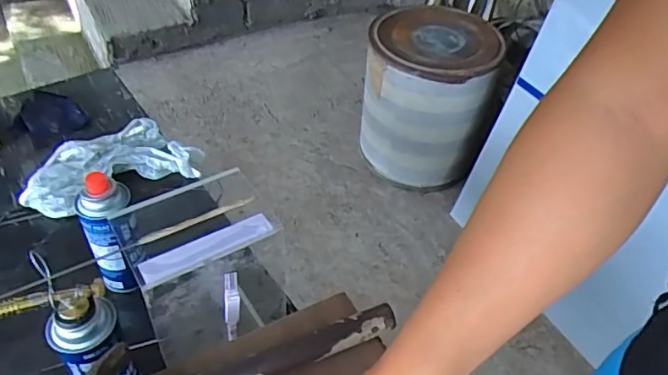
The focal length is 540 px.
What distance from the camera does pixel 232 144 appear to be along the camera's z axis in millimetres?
1874

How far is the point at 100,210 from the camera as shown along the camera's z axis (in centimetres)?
67.4

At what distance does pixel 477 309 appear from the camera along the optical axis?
33.9 cm

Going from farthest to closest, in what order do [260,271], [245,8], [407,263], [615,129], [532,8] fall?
1. [245,8]
2. [532,8]
3. [407,263]
4. [260,271]
5. [615,129]

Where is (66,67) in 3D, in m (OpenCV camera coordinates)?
(-1.124, -0.506, 2.261)

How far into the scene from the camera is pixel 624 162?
12.84 inches

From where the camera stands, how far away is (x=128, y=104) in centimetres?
107.6

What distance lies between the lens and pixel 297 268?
151.4 centimetres

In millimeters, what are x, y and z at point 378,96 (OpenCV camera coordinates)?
(129, -264, 1563)

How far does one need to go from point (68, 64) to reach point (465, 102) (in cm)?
170.3

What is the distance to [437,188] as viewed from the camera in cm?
174.6

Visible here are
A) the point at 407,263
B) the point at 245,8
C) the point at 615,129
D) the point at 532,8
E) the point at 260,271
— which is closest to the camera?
the point at 615,129

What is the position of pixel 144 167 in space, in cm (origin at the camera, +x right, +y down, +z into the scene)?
(-32.9, -3.4, 93.3)

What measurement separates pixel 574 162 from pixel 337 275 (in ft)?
4.01

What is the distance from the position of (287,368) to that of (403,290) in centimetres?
103.2

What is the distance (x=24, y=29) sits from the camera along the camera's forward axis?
2.44m

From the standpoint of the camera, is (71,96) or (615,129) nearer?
(615,129)

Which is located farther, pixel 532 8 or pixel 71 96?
pixel 532 8

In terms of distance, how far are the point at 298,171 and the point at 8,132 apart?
93.8 centimetres

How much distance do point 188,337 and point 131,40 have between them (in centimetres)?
177.8

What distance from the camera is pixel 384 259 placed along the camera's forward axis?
1.55 meters

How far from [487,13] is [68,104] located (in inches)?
63.55

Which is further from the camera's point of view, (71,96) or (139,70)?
(139,70)
